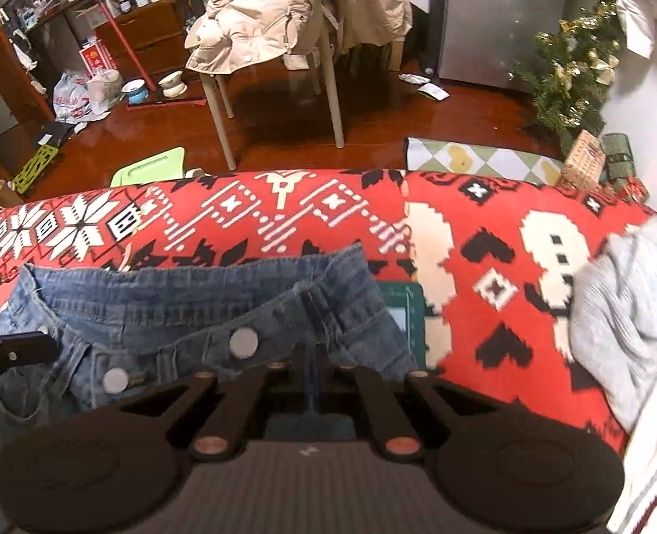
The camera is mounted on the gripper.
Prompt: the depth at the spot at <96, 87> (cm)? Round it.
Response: 118 cm

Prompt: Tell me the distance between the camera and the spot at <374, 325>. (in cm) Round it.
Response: 17 cm

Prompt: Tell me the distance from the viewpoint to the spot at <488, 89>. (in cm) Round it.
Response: 111 cm

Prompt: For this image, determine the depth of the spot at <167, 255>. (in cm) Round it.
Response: 22 cm

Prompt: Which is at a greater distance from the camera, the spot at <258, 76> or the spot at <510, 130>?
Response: The spot at <258, 76>

